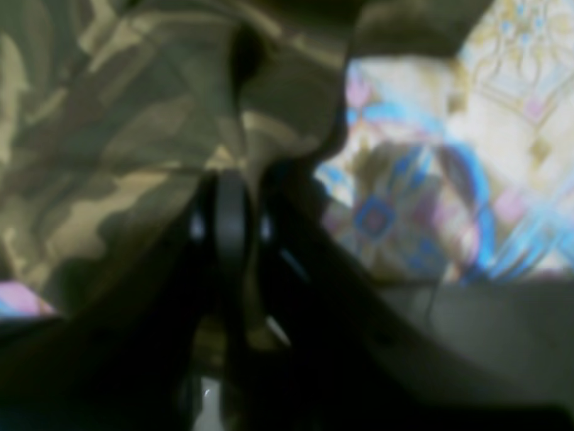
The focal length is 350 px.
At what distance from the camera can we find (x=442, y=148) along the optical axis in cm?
13.5

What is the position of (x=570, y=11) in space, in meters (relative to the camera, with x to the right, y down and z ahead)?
(0.105, -0.077, 0.141)

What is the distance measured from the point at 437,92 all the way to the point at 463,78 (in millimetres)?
13

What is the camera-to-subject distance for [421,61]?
131mm

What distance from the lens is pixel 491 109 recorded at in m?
0.14

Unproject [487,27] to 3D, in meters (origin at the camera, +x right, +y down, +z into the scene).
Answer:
(0.075, -0.071, 0.140)

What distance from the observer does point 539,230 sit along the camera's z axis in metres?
0.14

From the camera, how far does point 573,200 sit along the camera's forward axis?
14.1 centimetres

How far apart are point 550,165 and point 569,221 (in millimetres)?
22

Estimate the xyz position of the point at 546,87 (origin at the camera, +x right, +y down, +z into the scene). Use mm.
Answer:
(96, -48, 141)

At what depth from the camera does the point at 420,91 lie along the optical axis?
13.2cm

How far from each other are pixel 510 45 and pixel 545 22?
0.01 m

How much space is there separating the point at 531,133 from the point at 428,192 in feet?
0.16

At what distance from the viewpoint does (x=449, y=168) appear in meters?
0.14

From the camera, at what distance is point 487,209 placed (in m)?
0.14

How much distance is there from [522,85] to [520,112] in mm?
10

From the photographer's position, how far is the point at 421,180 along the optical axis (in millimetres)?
132
